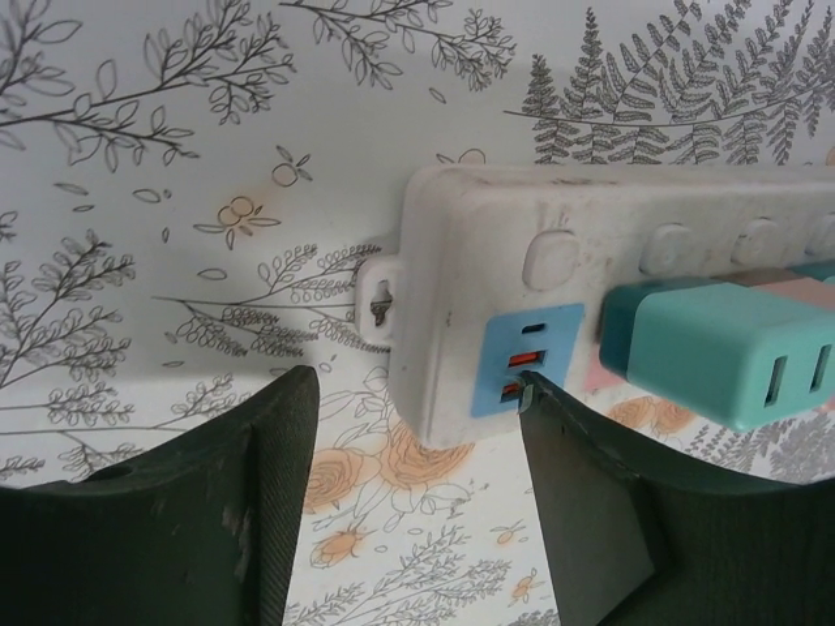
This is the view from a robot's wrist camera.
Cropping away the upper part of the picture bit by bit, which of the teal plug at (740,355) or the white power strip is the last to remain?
the teal plug
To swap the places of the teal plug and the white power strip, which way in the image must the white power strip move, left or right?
right
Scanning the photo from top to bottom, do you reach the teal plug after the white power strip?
yes
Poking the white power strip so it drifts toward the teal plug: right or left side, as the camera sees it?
left
